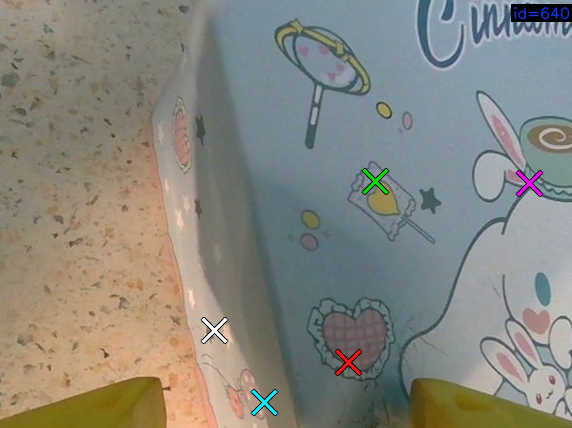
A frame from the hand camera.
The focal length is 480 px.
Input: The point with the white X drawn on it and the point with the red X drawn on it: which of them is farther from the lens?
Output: the point with the white X drawn on it
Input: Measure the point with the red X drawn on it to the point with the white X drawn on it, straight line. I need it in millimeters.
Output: ~45 mm
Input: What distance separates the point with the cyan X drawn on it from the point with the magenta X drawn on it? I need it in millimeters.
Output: ~85 mm
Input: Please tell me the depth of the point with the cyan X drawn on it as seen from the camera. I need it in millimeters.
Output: ~98 mm
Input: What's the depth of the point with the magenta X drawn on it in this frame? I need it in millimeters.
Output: ~122 mm
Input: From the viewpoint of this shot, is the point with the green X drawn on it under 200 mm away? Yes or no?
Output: yes
